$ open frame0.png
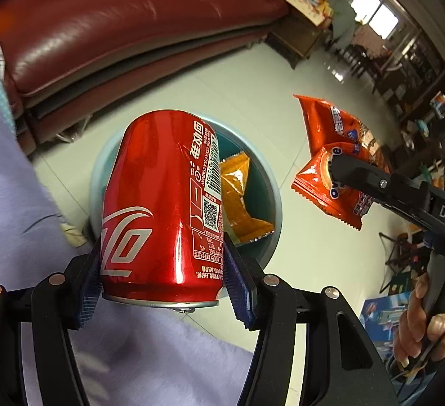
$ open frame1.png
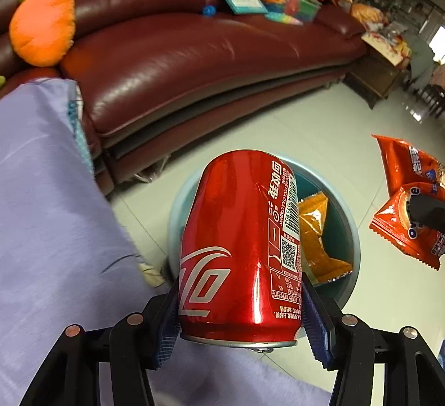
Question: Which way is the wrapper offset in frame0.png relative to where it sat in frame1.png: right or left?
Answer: left

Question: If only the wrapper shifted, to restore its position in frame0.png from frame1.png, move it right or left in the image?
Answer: left

